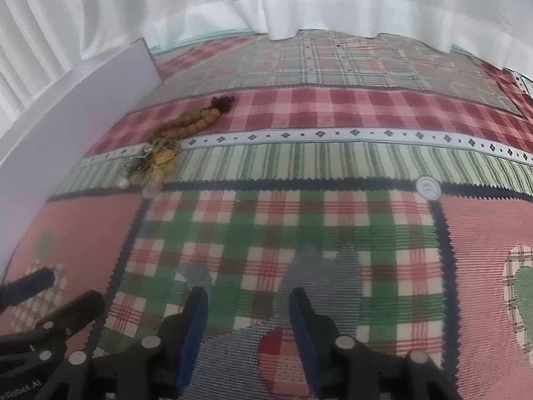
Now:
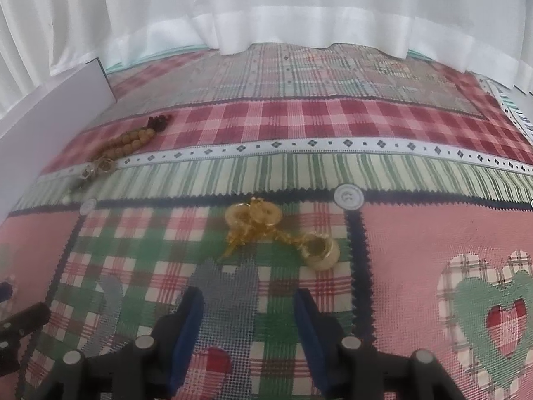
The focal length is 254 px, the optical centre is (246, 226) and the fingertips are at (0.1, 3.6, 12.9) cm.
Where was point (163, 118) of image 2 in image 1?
[227, 99]
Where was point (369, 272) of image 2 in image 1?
[453, 258]
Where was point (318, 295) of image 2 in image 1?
[413, 279]
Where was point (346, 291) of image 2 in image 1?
[437, 275]
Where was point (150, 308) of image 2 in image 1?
[247, 297]
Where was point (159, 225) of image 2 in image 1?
[247, 208]
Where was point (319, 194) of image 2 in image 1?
[404, 184]
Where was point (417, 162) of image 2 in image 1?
[478, 158]
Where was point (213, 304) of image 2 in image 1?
[317, 290]
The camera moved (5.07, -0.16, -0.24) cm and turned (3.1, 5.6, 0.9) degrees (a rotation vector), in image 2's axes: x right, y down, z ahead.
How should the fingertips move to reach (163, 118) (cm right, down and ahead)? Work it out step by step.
Same point in image 1: (227, 99)
Lens distortion: too large to triangulate
Depth ~ 28.1 cm
Right of the camera ~ -10.3 cm
Down from the camera ~ -13.2 cm
Offset = (right, down, depth) - fingertips = (-10.3, -13.2, 28.1) - (0.1, 3.6, 12.9) = (-10.4, -16.8, 15.2) cm
Would the fingertips close on that exact spot? no
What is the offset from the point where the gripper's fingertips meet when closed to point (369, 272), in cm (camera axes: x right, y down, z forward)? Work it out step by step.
Same point in image 1: (453, 258)
Lens distortion: too large to triangulate
Depth ~ 14.3 cm
Right of the camera ~ 7.6 cm
Down from the camera ~ 2.9 cm
Offset = (right, down, depth) - fingertips = (7.6, 2.9, 14.3) - (0.1, 3.6, 12.9) = (7.5, -0.7, 1.4) cm
Would the fingertips close on that exact spot? no
